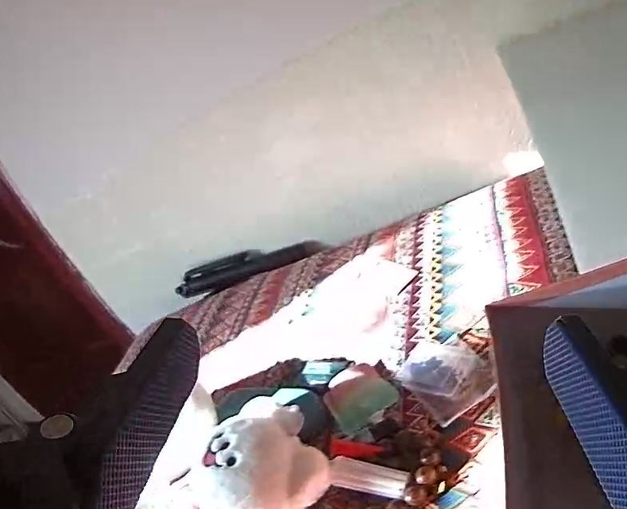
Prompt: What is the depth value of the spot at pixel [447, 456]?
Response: approx. 42.5 cm

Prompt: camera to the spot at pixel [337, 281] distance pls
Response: approx. 75.9 cm

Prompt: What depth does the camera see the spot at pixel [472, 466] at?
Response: approx. 40.1 cm

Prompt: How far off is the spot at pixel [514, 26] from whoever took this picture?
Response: approx. 65.5 cm

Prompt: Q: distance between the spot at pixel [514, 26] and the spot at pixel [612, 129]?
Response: approx. 26.9 cm

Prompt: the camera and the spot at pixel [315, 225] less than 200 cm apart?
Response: yes

